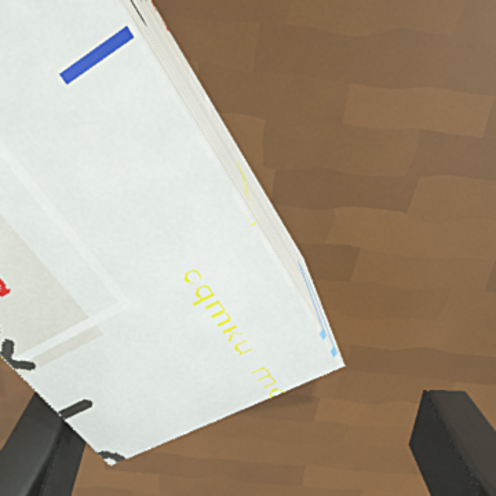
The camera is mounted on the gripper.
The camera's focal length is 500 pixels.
How big is the gap between the gripper tips and the box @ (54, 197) (centimeters)? Format: JSON Answer: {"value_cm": 7.7}
How big is the gap between the gripper tips and pixel (469, 229) (centimeters)? Format: JSON Answer: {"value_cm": 7.0}
How big is the gap between the gripper tips and pixel (491, 58) (centimeters)? Format: JSON Answer: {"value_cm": 9.6}
